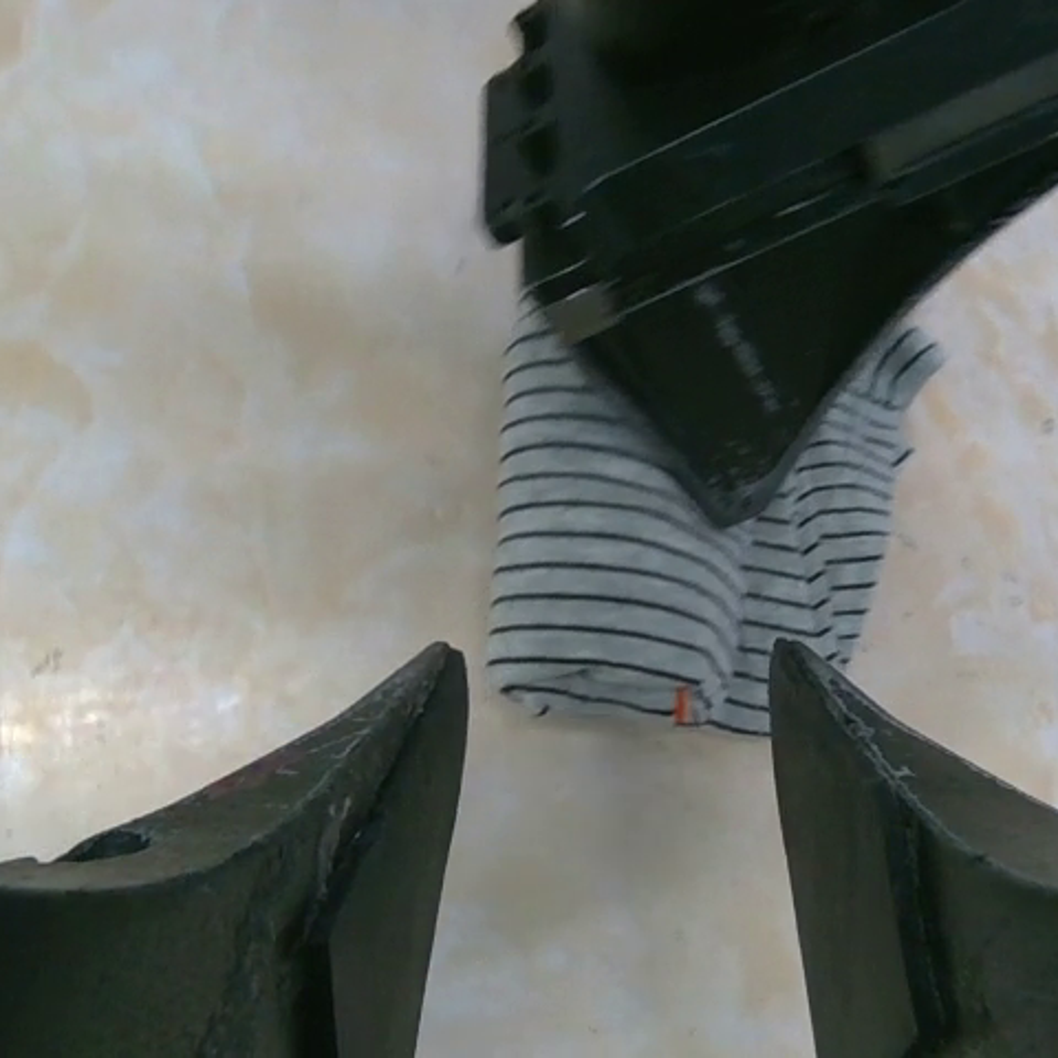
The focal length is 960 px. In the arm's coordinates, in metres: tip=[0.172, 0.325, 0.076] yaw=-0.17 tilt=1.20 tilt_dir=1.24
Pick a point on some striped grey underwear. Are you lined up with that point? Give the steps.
Striped grey underwear: pixel (646, 605)
Where the gripper would land, going straight down: (543, 696)
Error right in the picture ≈ 0.017 m
Error up in the picture ≈ 0.017 m
Picture right, in the arm's axes = (cos(yaw), sin(yaw)) = (cos(-0.17), sin(-0.17)) = (0.986, -0.169)
Picture up, in the arm's axes = (-sin(yaw), cos(yaw)) = (0.169, 0.986)
Move = error right × picture right + error up × picture up = 0.017 × (0.986, -0.169) + 0.017 × (0.169, 0.986) = (0.020, 0.014) m
Goal = tip + move = (0.172, 0.325) + (0.020, 0.014) = (0.192, 0.339) m
Length of the move = √(0.020² + 0.014²) = 0.024 m
Lined up (within 0.02 m)? 0.024 ≥ 0.02, so no
